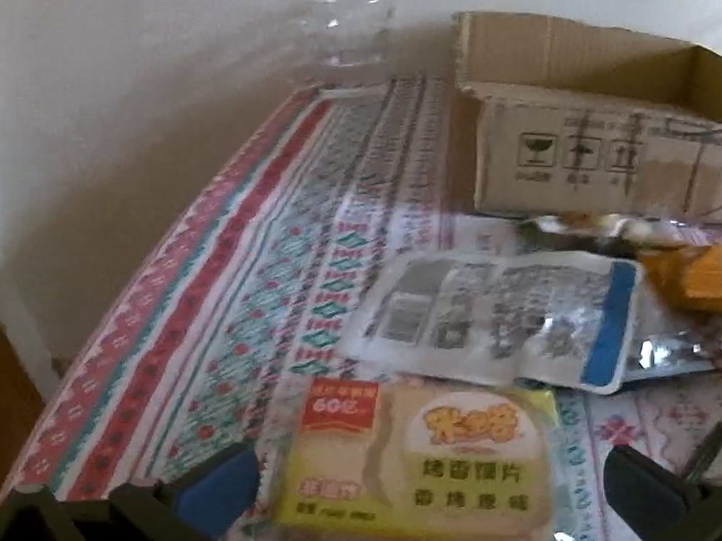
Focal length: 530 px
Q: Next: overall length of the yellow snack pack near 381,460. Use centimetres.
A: 7.7
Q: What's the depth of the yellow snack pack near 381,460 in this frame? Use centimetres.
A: 15.0
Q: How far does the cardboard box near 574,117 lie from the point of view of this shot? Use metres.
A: 0.246
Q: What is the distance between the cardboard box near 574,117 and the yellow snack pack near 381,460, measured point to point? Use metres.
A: 0.193
